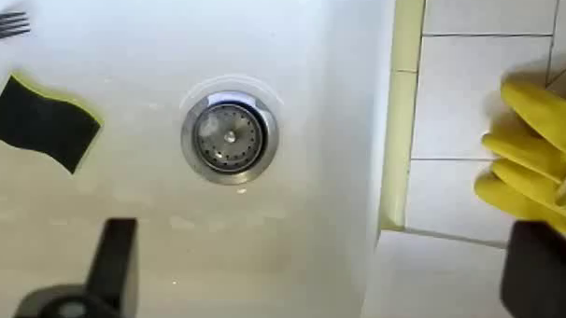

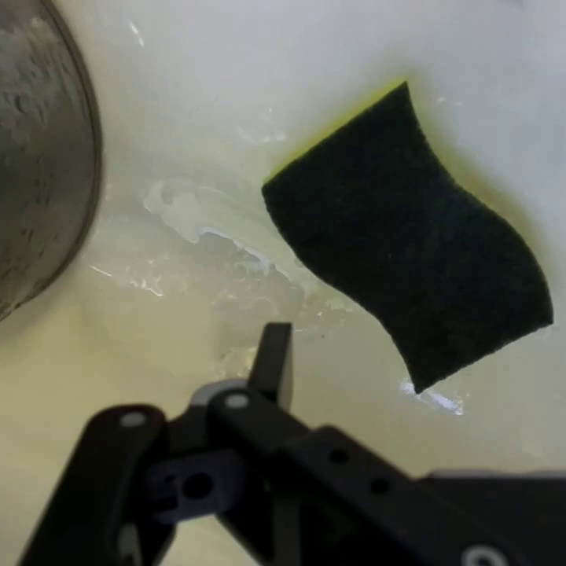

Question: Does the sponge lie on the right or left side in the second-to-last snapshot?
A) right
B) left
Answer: B) left

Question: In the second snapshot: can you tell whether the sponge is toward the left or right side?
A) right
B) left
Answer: A) right

